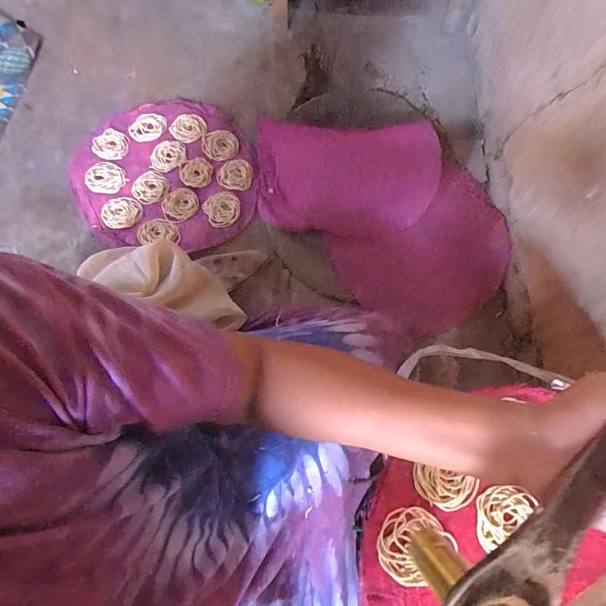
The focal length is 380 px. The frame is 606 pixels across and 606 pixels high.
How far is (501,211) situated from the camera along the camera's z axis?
76.4 centimetres

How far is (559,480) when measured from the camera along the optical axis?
24.8cm

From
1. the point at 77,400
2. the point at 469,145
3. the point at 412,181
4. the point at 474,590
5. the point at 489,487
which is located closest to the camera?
the point at 77,400

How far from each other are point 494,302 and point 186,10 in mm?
912

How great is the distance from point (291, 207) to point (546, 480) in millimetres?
615

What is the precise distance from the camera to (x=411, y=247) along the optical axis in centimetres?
75.8

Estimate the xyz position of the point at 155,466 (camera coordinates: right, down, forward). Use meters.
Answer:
(-0.120, 0.132, 0.309)

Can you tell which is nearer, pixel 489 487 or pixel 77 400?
pixel 77 400

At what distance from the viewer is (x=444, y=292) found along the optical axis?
29.10 inches

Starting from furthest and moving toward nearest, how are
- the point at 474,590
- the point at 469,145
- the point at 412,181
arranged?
1. the point at 469,145
2. the point at 412,181
3. the point at 474,590

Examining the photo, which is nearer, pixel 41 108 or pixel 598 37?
pixel 598 37

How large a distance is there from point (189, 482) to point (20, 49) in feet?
3.023

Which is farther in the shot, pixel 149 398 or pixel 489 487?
pixel 489 487

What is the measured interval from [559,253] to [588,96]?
0.232 meters

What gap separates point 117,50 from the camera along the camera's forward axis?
823mm

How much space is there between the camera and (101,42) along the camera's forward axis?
0.831 m

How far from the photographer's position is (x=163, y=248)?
56.8cm

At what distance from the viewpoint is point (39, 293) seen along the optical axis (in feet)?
0.630

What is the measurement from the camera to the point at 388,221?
75.6 cm

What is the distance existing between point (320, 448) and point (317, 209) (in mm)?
446

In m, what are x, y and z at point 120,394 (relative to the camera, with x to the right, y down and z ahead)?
(-0.106, 0.053, 0.223)

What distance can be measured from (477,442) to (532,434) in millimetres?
35

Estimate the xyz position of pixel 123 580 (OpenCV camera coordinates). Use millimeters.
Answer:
(-131, 202, 279)
